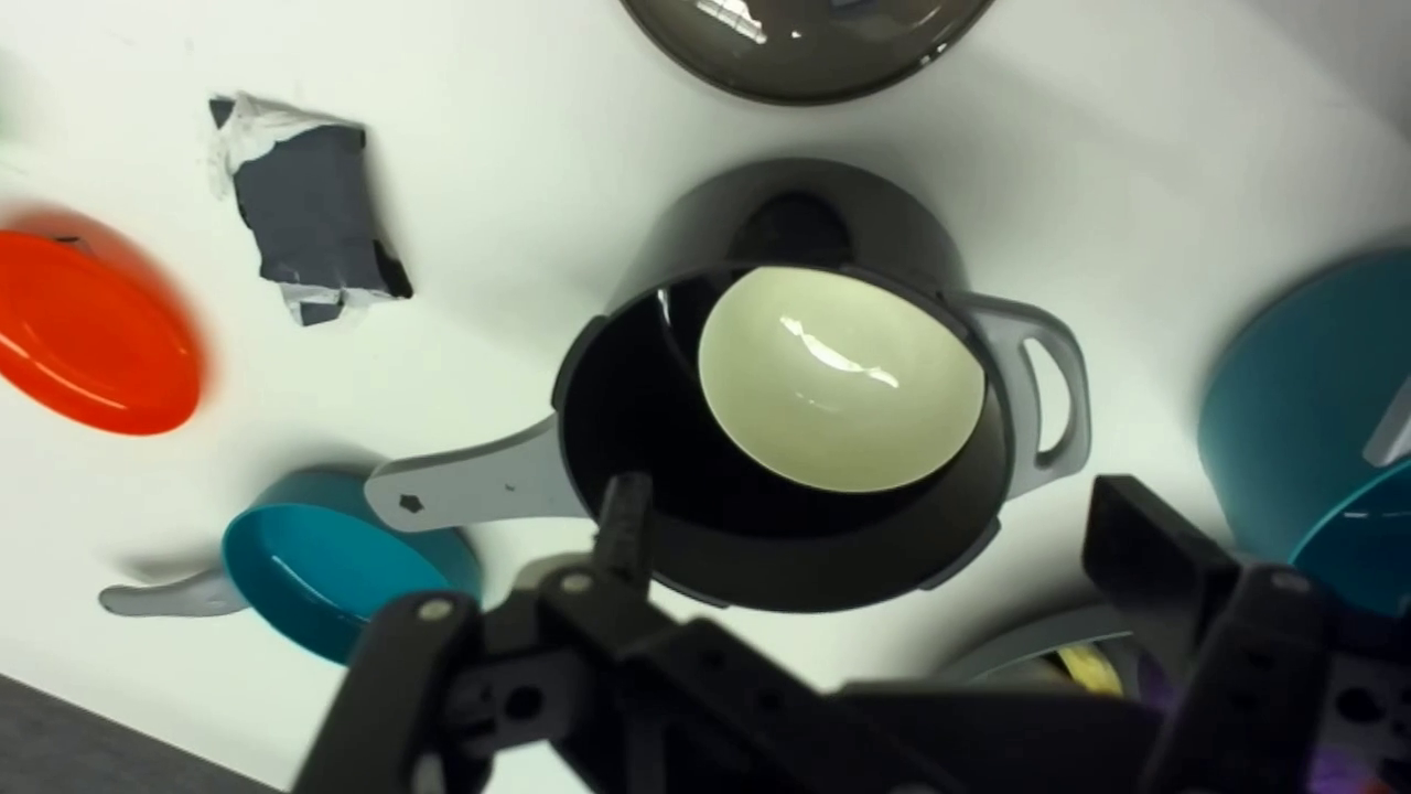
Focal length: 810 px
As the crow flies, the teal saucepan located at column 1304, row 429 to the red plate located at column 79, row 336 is 0.420 m.
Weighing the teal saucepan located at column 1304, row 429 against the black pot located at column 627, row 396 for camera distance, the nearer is the teal saucepan.
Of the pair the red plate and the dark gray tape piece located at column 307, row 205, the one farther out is the red plate.
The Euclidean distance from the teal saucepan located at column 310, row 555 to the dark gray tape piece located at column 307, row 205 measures 0.189 m.
